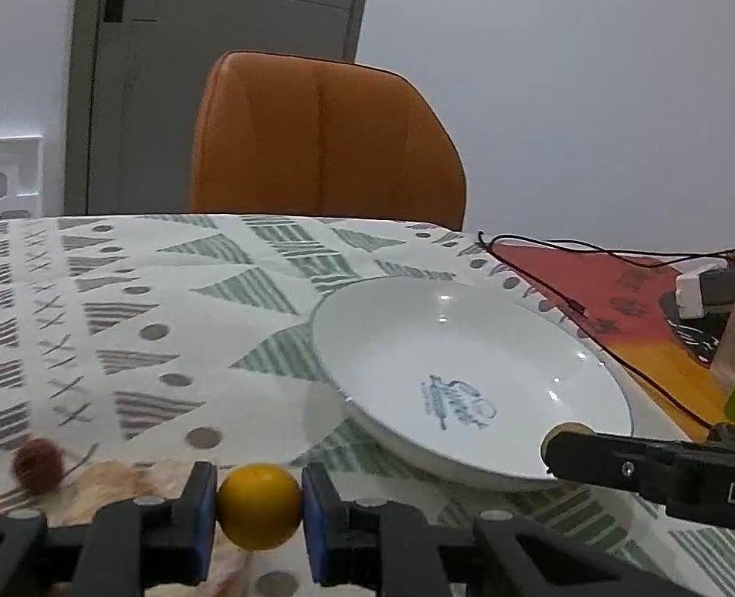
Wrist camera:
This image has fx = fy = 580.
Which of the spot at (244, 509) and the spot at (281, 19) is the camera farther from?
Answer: spot at (281, 19)
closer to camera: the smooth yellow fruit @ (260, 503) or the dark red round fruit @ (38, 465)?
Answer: smooth yellow fruit
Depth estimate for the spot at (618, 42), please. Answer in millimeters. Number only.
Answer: 958
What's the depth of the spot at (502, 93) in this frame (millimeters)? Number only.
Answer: 1259
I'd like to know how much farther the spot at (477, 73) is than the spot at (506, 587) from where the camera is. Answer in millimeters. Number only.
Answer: 1242
